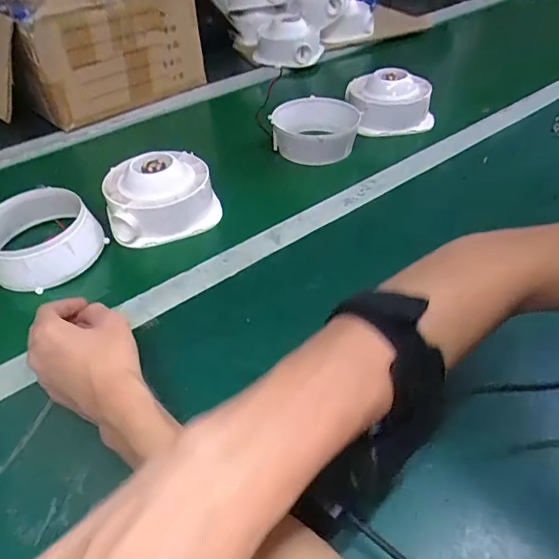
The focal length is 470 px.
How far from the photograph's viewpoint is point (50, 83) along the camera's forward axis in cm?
70.8

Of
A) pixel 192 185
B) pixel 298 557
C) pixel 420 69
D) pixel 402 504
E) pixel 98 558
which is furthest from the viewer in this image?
pixel 420 69

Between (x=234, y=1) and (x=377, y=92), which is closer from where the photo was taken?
(x=377, y=92)

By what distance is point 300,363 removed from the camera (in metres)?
0.234

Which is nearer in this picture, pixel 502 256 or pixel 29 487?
pixel 502 256

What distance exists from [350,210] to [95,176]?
495mm

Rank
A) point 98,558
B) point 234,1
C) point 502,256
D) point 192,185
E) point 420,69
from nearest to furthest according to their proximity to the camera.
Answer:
1. point 98,558
2. point 502,256
3. point 192,185
4. point 234,1
5. point 420,69

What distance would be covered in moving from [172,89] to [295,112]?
252mm

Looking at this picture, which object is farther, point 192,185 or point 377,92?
point 377,92

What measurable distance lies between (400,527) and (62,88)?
29.31 inches

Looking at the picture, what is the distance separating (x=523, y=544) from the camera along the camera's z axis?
1.017 feet

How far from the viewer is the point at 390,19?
1.124 m

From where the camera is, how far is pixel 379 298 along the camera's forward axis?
26.1 cm

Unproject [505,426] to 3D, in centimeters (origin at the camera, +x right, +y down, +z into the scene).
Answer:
(17.5, 11.4, 36.2)

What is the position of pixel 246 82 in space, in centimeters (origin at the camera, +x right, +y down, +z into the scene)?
(-6.2, -36.8, 87.5)

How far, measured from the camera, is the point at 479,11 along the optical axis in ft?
3.698

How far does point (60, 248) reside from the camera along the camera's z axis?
0.496 metres

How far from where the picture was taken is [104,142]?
0.834 metres

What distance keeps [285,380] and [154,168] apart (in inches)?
16.19

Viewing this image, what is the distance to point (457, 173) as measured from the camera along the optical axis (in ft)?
2.073

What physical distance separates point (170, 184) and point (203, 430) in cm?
42.0

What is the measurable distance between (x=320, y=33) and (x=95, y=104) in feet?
1.555

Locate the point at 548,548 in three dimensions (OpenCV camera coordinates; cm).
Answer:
(17.7, 17.7, 30.8)
